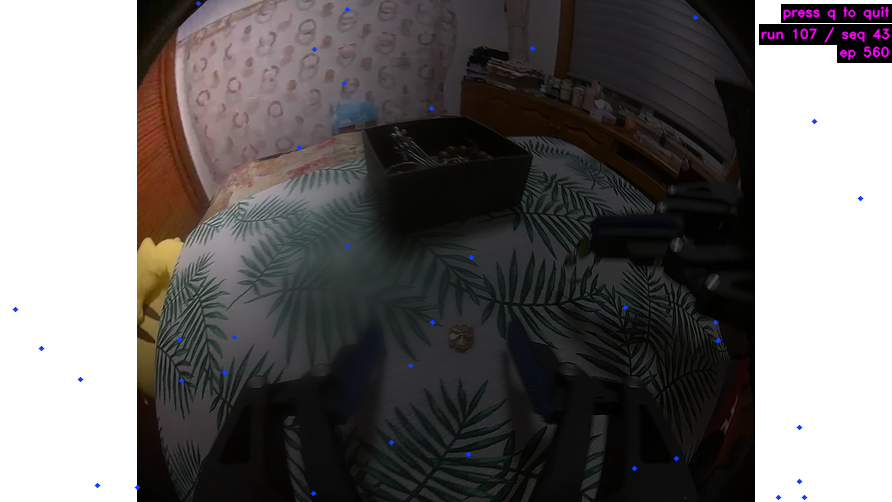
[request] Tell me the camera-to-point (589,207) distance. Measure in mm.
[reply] 236 mm
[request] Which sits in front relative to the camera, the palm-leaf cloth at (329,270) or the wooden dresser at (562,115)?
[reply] the palm-leaf cloth
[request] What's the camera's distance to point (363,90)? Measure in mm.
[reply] 1473 mm
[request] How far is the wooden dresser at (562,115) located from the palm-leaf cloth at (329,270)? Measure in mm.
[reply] 1478 mm
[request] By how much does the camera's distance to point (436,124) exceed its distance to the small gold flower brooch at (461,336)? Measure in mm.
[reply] 112 mm
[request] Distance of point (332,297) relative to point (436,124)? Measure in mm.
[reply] 219 mm
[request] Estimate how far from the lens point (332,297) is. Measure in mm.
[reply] 149 mm
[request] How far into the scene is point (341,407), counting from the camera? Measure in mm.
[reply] 62 mm
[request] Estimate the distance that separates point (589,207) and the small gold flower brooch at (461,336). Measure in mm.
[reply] 217 mm
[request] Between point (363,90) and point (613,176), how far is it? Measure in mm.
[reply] 1960 mm
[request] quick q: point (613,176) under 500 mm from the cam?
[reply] yep
